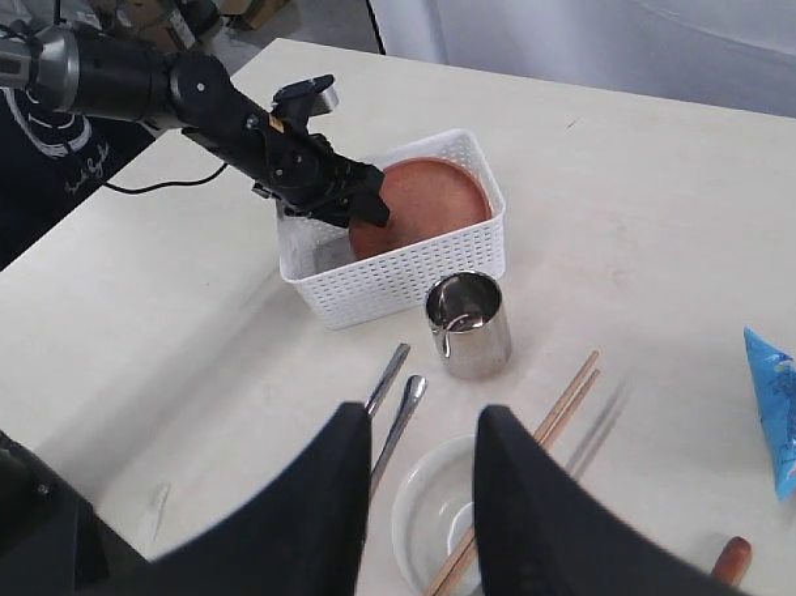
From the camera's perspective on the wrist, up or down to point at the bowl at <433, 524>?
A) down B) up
A
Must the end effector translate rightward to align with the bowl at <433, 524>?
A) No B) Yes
B
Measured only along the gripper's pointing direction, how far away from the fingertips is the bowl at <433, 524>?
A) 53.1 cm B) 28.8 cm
B
